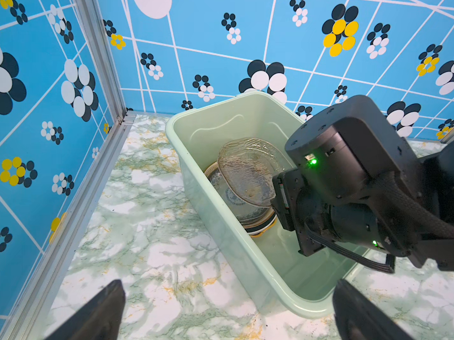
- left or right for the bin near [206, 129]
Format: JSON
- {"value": "left"}
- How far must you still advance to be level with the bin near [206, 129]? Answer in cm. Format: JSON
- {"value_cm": 38.3}
